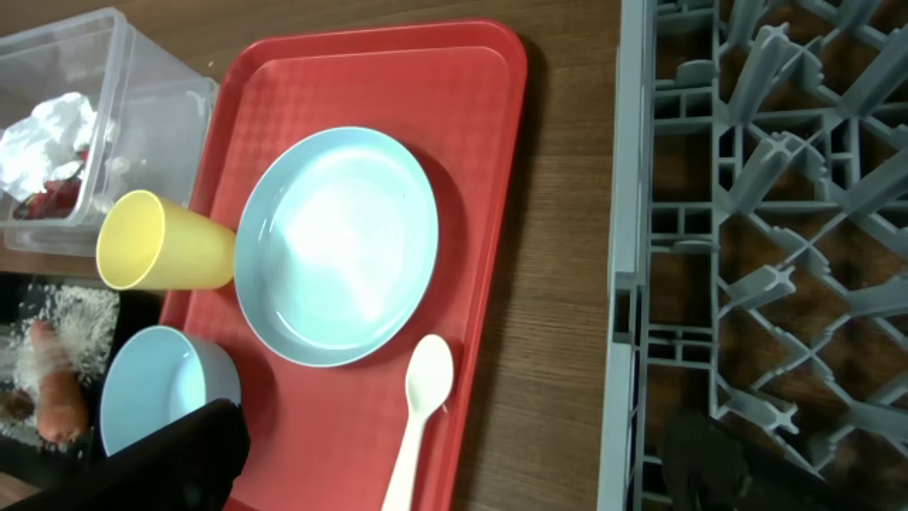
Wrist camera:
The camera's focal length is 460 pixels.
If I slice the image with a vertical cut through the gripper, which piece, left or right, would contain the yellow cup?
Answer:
left
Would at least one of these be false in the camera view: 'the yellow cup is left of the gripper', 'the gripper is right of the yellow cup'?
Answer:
no
